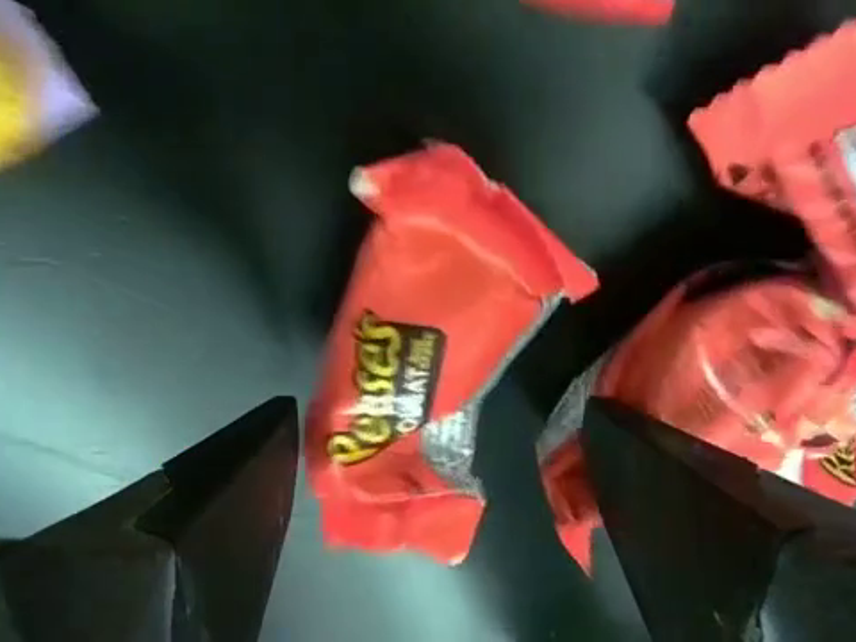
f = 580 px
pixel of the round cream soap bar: No round cream soap bar in view
the orange-red candy at (421, 402) from gripper fingertips: 1.4 centimeters
